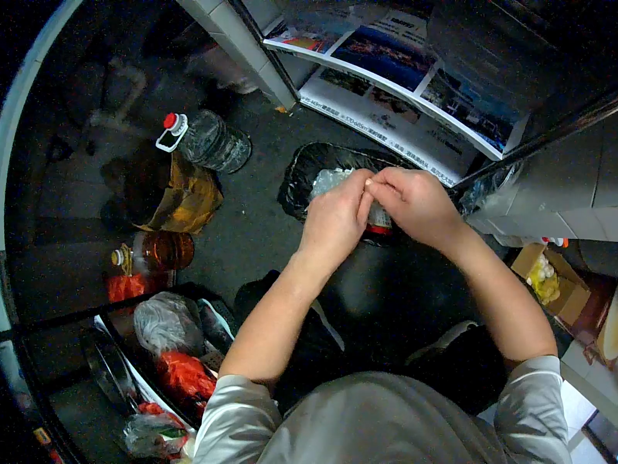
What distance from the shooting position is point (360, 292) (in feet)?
2.296

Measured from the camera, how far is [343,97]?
665 millimetres

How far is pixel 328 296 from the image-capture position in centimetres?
72.7

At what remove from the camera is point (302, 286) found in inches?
11.27

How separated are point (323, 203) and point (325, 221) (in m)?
0.024

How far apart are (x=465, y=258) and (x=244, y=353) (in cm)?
30.2

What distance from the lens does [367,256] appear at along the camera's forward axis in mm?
683

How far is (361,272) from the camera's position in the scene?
27.45 inches

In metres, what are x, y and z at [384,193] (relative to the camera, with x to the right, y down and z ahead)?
(0.089, -0.046, 0.271)

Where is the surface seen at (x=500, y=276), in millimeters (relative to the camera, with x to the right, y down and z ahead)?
(215, 51, 201)

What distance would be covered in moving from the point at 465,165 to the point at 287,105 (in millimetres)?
613

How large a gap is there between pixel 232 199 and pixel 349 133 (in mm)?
474

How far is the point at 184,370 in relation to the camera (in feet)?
1.544

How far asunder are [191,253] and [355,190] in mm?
830

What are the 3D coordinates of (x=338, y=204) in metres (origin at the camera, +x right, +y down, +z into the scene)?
(0.035, -0.032, 0.278)

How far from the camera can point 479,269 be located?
0.215 meters

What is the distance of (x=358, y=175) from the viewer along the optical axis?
0.953ft
